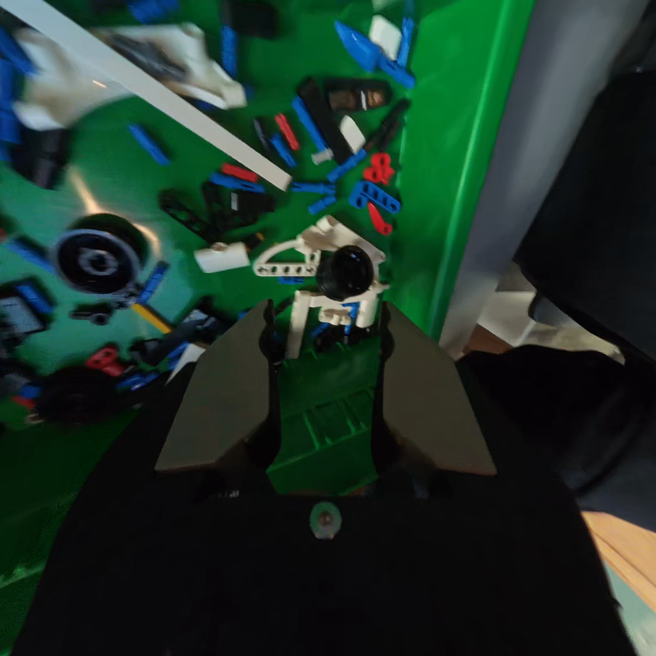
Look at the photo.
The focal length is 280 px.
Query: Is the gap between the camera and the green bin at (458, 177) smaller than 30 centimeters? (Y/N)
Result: Y
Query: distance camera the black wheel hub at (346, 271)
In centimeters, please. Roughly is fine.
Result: 17 centimeters
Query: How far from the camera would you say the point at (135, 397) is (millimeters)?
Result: 167 millimeters
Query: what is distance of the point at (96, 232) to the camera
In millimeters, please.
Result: 113 millimeters
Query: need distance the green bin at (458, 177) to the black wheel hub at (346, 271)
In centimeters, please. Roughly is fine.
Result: 7 centimeters
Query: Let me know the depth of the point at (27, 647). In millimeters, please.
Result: 40 millimeters
